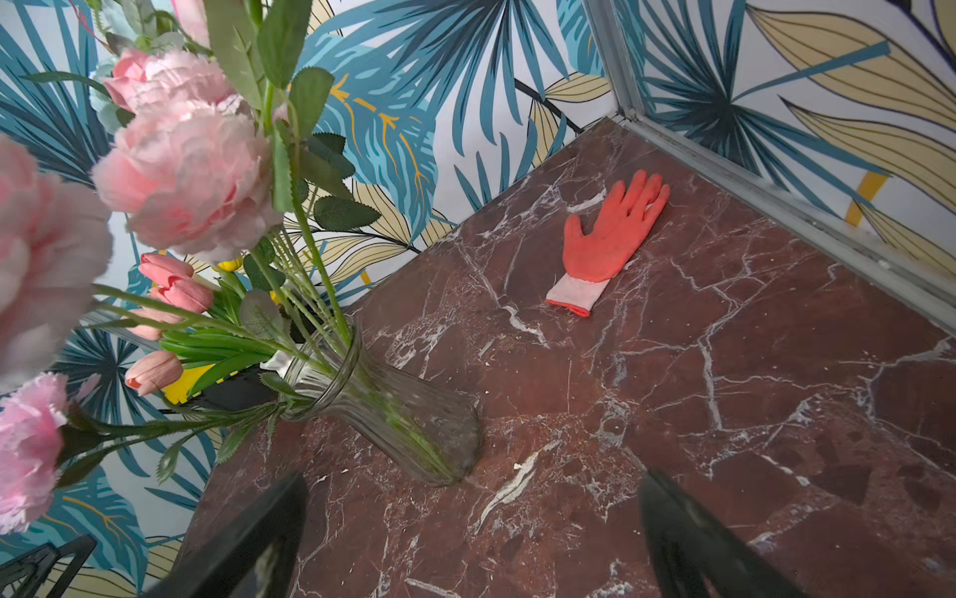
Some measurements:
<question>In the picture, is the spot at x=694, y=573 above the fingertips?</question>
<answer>no</answer>
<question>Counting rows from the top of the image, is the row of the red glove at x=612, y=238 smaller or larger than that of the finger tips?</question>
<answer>smaller</answer>
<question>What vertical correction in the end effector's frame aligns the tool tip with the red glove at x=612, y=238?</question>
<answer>5.5 cm down</answer>
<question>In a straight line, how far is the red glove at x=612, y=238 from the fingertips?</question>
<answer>43.5 cm</answer>
